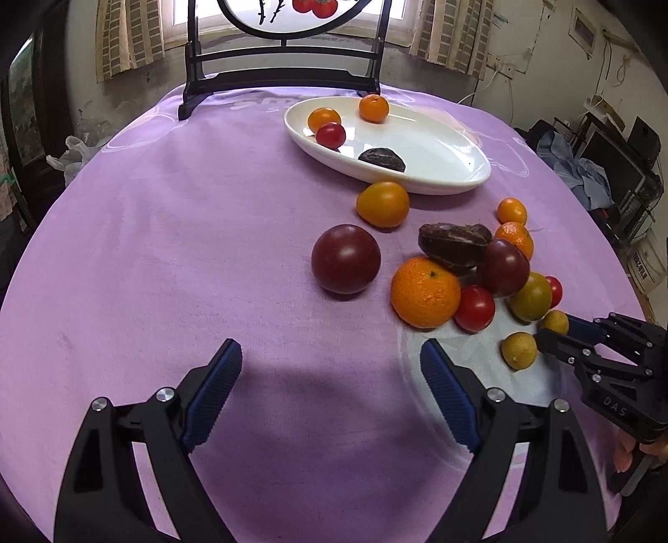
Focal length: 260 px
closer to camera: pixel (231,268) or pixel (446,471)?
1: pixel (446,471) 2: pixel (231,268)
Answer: 1: pixel (446,471)
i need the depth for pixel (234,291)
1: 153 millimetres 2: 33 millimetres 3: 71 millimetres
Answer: 1: 153 millimetres
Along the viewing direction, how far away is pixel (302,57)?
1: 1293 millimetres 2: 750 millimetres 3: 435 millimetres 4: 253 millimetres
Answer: 2: 750 millimetres
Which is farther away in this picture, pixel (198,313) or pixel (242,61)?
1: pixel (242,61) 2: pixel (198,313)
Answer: 1: pixel (242,61)
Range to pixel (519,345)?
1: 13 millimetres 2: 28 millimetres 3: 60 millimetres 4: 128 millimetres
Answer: 4: 128 millimetres
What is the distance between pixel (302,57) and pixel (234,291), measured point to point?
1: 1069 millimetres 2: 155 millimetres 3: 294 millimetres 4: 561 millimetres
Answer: 1: 1069 millimetres
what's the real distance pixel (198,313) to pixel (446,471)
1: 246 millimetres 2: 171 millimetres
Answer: 2: 171 millimetres
